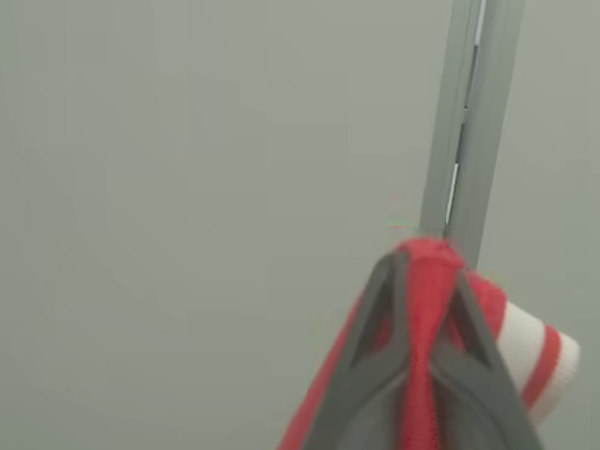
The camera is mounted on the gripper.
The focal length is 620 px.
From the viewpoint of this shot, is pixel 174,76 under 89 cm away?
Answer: Yes
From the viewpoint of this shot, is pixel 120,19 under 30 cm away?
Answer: No
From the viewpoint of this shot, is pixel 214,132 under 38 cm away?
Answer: No
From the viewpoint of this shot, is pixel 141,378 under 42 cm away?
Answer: No
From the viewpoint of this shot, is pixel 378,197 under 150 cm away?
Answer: Yes
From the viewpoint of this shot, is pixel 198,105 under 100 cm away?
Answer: Yes
